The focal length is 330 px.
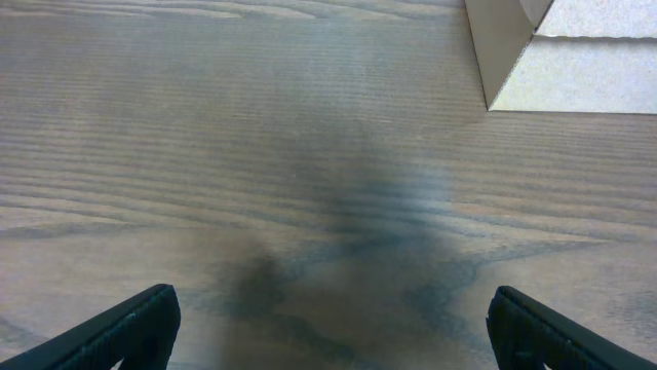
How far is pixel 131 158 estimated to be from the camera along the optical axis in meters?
0.208

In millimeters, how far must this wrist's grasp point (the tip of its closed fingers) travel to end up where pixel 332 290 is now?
78

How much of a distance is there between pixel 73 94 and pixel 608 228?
35.1 cm

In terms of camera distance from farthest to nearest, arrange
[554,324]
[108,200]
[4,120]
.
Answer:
[4,120], [108,200], [554,324]

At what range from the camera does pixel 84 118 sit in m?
0.224

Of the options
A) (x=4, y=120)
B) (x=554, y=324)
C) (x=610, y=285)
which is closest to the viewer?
(x=554, y=324)

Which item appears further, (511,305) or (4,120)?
(4,120)

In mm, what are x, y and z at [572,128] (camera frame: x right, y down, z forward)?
(156, -37, 213)

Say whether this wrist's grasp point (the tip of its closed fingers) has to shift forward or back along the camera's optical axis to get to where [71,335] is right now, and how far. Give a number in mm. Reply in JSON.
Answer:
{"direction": "back", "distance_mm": 31}

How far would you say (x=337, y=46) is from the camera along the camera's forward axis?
0.819ft

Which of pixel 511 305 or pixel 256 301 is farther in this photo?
pixel 256 301

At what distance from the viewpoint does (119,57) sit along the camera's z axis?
0.821 feet

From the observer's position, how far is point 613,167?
0.199 meters

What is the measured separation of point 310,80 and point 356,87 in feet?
0.109

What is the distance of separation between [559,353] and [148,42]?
30.4cm

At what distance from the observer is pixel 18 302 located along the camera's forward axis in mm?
170

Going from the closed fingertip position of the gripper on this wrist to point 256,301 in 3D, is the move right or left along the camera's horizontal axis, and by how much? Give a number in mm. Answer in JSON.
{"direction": "left", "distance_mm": 37}

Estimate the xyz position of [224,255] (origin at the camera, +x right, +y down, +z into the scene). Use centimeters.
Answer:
(-5.8, 3.8, 18.0)

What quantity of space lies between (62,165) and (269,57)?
15.4 cm

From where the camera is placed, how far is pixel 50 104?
230mm

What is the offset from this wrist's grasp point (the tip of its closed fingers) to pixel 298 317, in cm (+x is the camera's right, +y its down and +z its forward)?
(-1.5, 3.1, 6.9)

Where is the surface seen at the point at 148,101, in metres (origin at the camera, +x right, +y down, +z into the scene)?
(-0.127, -0.058, 0.230)

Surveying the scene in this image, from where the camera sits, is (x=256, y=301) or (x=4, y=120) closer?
(x=256, y=301)

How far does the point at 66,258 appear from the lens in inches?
7.11

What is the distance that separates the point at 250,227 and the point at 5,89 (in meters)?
0.216

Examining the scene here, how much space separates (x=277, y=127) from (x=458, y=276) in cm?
13.9

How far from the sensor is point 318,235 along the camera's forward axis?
183 mm
